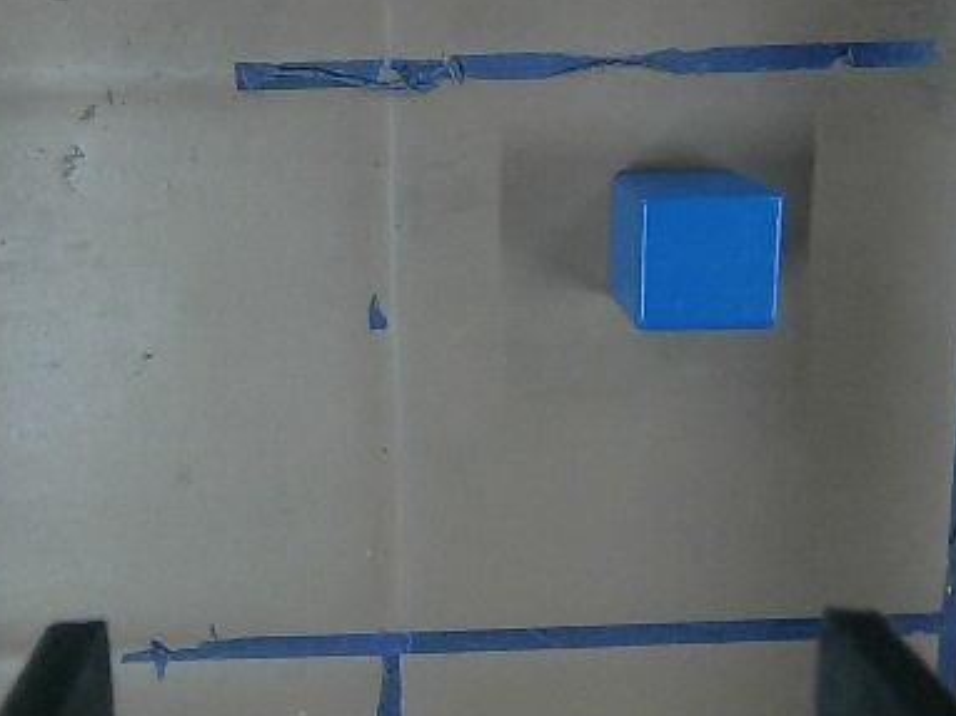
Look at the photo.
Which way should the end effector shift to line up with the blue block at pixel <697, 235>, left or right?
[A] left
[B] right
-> [B]
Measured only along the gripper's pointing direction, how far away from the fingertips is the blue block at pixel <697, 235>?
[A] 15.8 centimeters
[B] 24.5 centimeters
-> [B]
